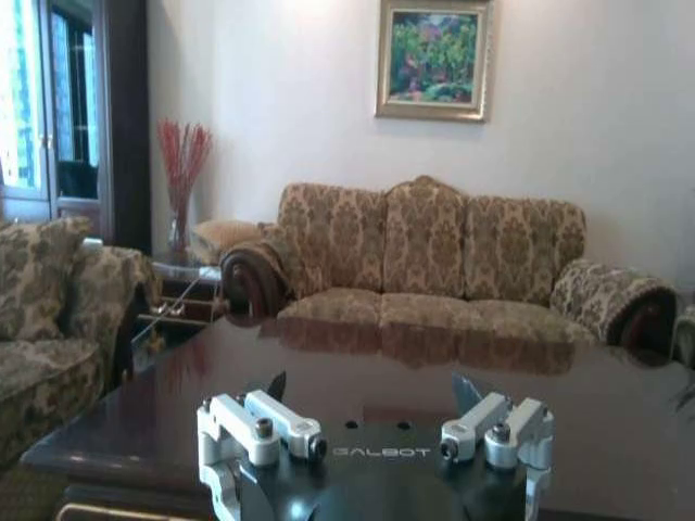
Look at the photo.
Depth reading at the spot at pixel (466, 87) (m)? Reply in plain English.
Roughly 2.54 m.
Which is the more distant of the spot at pixel (23, 275) and the spot at pixel (480, 166)? Reply in plain English.
My answer is the spot at pixel (480, 166).
Guess how far the spot at pixel (105, 234) is from the lens. [m] Reply in plain English.
Maybe 2.43 m.
The spot at pixel (210, 61) from the spot at pixel (466, 87), distance (m)? Reply in plain English.
That's roughly 1.93 m.
Tell me the distance from the viewpoint to the spot at pixel (210, 61). [m] Reply in plain English.
Close to 2.71 m.
What's the camera depth reading for the spot at pixel (377, 192) (m)? Reply in plain English.
2.44 m from the camera.
From the camera, how far is the spot at pixel (483, 26) (m)? Reply in plain English.
Close to 2.47 m.
